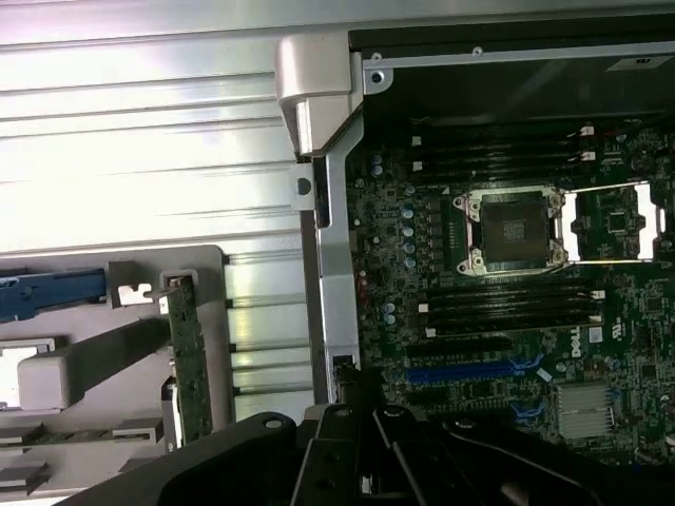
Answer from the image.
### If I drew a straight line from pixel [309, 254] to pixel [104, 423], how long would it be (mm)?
236 millimeters.

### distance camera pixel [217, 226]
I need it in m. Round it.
0.37 meters.

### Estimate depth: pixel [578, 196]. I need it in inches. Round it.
13 inches.

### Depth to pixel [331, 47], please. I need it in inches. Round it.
8 inches.

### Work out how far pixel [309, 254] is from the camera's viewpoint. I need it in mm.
351 millimeters.

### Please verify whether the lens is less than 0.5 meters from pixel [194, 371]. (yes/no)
Yes.

